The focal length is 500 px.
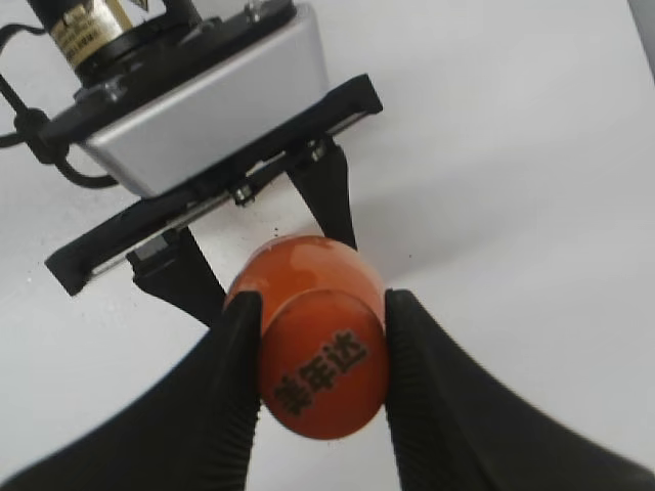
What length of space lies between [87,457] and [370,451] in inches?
13.12

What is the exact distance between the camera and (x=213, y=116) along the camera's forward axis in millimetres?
140

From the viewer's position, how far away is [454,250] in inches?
14.44

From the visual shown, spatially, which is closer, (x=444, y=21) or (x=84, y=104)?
(x=84, y=104)

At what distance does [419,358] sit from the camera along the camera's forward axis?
8.8 centimetres

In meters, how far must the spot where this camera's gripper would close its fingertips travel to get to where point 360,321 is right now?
0.017

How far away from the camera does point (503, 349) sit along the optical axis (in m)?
0.372

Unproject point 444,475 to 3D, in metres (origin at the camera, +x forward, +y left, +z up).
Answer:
(0.068, -0.015, -0.033)

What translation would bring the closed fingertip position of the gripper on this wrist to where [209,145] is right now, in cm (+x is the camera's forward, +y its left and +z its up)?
(2.2, 3.3, 4.8)

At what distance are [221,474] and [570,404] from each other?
37.5cm

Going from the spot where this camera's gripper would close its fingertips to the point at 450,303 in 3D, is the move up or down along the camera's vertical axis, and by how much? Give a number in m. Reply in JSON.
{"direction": "down", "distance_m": 0.031}

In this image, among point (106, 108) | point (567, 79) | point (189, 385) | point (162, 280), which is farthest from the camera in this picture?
point (567, 79)

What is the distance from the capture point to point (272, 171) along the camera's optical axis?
0.745ft

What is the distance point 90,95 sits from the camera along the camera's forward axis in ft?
0.470

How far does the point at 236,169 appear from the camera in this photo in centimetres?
19.9

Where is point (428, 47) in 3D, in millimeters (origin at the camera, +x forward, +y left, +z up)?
(361, -70, 128)

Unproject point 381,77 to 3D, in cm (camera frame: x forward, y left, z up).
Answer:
(35.8, -3.6, 10.6)

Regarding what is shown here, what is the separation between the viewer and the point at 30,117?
0.741 feet

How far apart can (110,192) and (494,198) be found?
269 millimetres

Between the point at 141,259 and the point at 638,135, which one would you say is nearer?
the point at 141,259

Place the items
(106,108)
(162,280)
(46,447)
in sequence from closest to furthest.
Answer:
(106,108)
(162,280)
(46,447)

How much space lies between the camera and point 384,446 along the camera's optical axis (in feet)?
1.189

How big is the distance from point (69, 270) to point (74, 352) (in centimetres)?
15.4

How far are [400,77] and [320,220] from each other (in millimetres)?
168

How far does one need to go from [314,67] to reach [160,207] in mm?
94

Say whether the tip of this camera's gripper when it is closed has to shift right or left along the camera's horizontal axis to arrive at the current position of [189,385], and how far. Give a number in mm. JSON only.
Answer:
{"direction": "left", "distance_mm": 21}

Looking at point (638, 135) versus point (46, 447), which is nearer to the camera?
point (46, 447)
